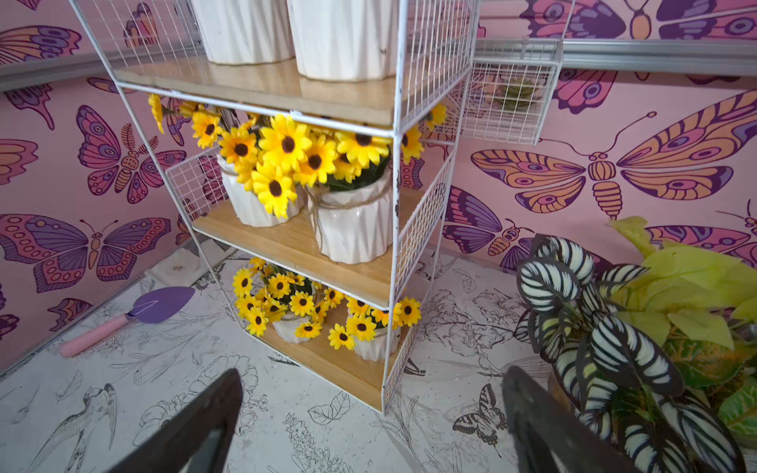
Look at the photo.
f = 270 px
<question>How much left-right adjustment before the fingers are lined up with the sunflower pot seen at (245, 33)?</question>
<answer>Left by 0.118 meters.</answer>
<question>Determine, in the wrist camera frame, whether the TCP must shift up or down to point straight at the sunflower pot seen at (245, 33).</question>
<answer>Up.</answer>
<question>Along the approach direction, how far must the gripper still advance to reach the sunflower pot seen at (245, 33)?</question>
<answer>0.230 meters.</answer>
